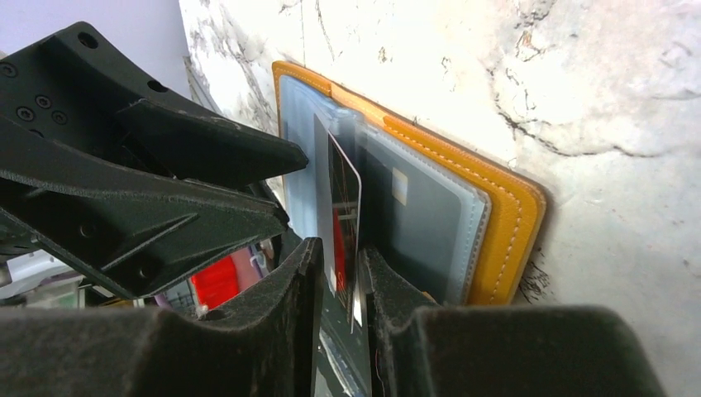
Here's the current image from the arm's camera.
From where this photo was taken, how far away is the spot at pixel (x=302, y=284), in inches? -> about 3.7 inches
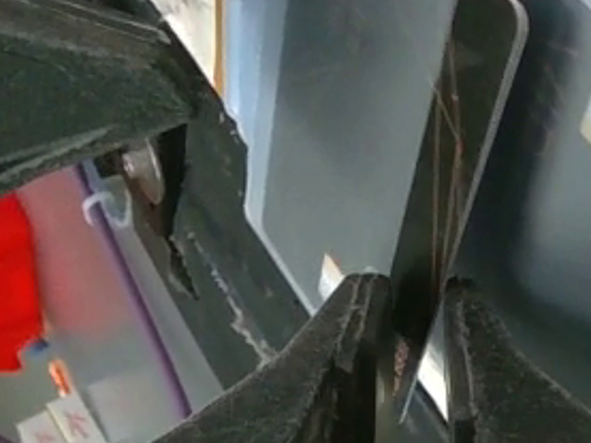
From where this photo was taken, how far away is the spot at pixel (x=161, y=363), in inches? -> about 16.3 inches
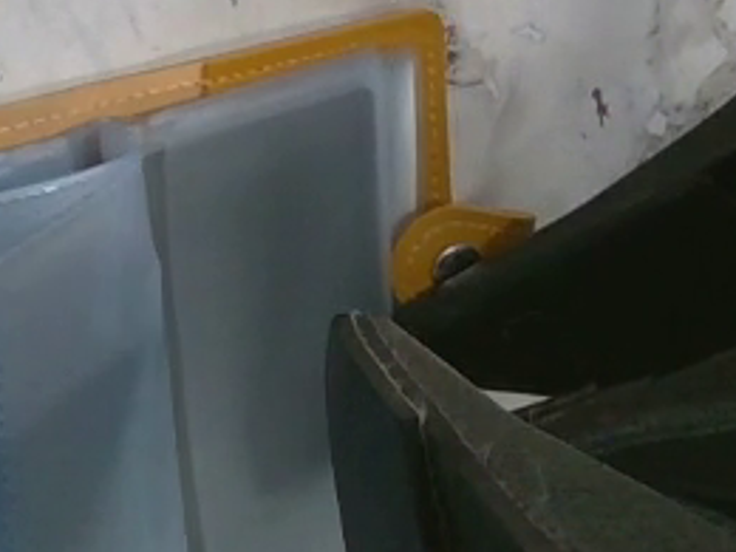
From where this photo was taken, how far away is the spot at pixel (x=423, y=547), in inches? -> about 4.2 inches
